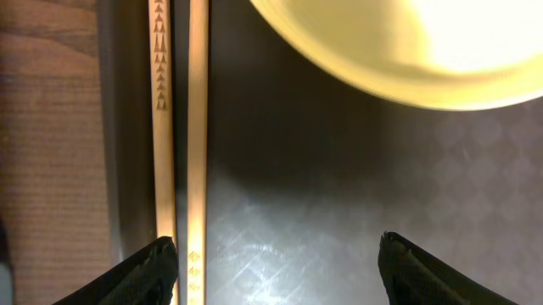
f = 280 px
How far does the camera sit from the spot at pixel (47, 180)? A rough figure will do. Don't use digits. One hundred nineteen millimetres.
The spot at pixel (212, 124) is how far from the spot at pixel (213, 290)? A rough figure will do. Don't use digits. Seventy-eight millimetres.
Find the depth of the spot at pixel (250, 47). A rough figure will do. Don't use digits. One hundred fourteen millimetres.
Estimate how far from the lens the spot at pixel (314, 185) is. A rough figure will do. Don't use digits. One hundred twenty-three millimetres.
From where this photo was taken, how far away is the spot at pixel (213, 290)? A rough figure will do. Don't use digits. One hundred twenty-eight millimetres.
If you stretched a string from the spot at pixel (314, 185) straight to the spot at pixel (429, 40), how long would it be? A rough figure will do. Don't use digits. Seventy-eight millimetres.
